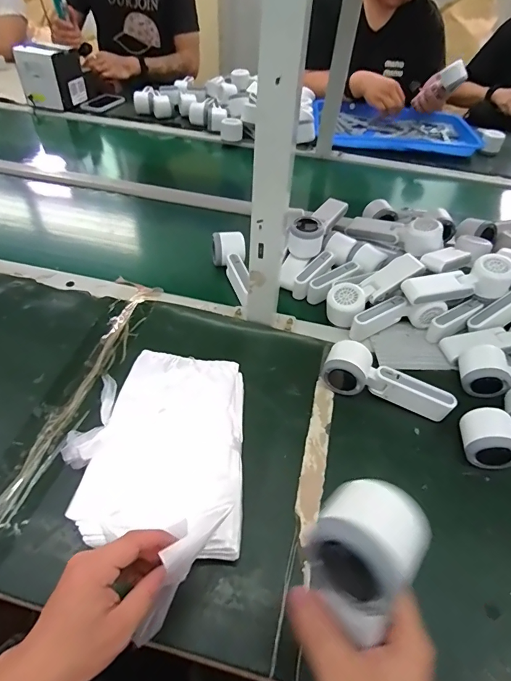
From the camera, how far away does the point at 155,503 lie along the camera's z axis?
1.266ft

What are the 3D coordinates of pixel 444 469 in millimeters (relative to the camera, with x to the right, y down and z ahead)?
(227, 155, 484)

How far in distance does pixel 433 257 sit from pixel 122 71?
1.262m

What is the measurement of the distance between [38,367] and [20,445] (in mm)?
118

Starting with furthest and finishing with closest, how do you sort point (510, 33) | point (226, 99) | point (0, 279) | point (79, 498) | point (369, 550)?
1. point (510, 33)
2. point (226, 99)
3. point (0, 279)
4. point (79, 498)
5. point (369, 550)

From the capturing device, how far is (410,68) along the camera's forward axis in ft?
4.430

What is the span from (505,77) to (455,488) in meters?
1.530

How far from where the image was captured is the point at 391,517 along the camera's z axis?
9.57 inches

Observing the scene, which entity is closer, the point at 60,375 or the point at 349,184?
the point at 60,375

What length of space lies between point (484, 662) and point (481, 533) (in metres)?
0.116

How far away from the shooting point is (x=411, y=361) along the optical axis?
59.4cm

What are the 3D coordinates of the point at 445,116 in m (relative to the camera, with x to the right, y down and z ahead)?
(0.606, -0.714, 1.281)

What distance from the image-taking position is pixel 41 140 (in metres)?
1.248

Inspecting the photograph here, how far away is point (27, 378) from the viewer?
1.784 ft

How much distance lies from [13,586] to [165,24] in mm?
1686

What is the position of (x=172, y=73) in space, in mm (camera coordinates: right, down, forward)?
(-291, -938, 1410)

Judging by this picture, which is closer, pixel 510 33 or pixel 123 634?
pixel 123 634

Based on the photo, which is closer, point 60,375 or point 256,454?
point 256,454

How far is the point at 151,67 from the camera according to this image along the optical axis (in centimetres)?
138.1

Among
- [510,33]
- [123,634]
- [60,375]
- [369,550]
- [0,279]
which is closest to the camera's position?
[369,550]

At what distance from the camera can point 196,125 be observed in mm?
1147

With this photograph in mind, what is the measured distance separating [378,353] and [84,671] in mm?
487

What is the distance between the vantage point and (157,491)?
1.291 ft
